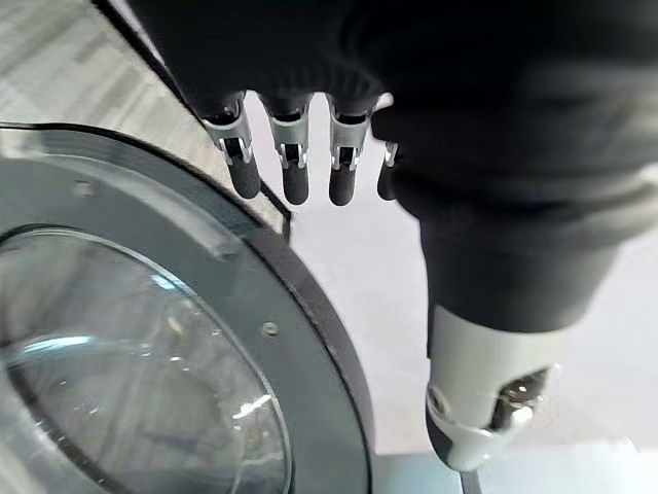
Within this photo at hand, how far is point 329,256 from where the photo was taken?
1202 mm

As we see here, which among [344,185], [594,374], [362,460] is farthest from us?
[594,374]

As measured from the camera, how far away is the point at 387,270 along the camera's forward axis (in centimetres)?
107.3

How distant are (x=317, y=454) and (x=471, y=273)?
19.9cm

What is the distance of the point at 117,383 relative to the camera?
21.5 cm

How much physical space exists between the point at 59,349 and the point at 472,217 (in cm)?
27.5

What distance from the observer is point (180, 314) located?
0.178 m

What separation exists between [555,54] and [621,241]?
0.039 m

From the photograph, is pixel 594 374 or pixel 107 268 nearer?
pixel 107 268

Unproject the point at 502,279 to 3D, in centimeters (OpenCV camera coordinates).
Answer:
(3.5, 0.3, 6.7)

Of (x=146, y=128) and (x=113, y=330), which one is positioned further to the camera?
(x=146, y=128)

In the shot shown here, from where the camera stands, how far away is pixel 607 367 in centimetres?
71.6

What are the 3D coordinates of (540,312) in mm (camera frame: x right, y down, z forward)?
(44, 10, 70)

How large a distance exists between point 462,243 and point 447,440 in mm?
73

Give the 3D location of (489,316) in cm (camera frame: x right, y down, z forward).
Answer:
(3.6, 1.2, 7.4)

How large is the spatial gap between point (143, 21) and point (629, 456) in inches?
16.47

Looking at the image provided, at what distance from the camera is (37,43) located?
0.602 m

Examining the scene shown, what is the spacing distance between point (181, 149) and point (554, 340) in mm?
986

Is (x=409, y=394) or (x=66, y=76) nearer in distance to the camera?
(x=66, y=76)

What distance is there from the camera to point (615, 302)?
77.3 centimetres

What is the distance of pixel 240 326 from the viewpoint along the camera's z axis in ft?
0.644

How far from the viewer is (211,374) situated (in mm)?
190

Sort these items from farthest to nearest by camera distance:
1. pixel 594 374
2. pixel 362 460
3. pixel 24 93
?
pixel 594 374, pixel 24 93, pixel 362 460
